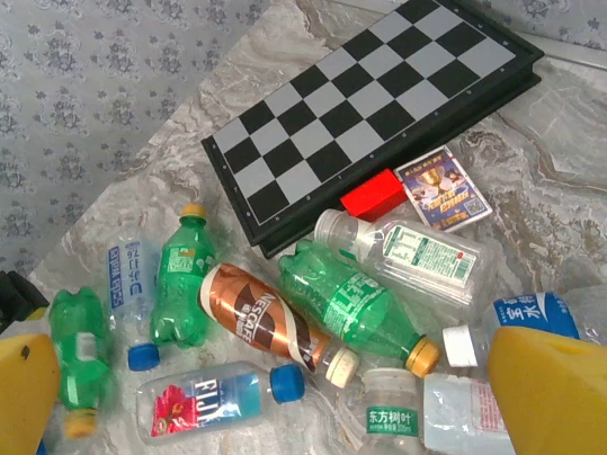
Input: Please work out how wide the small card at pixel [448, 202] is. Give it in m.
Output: Probably around 0.059 meters.
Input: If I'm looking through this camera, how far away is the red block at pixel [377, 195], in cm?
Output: 44.8 centimeters, roughly.
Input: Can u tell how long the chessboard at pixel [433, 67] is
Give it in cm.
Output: Estimated 35.3 centimeters.
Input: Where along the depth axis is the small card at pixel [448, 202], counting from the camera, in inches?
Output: Its depth is about 16.8 inches.
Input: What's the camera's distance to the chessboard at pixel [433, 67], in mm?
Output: Estimated at 484 millimeters.
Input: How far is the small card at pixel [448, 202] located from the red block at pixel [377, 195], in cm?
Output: Looks like 6.8 centimeters.
